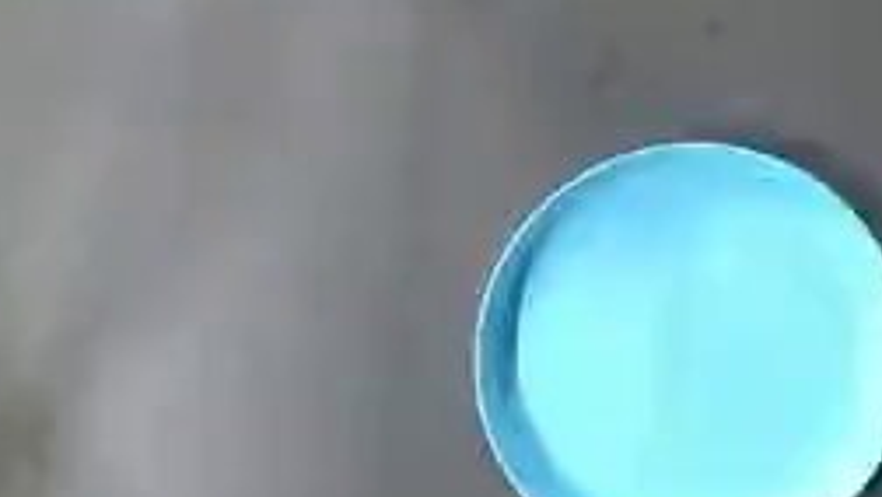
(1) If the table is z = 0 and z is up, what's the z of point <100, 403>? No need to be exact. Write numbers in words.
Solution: Zero centimetres
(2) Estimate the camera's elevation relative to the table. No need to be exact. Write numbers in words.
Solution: Fifty-nine centimetres
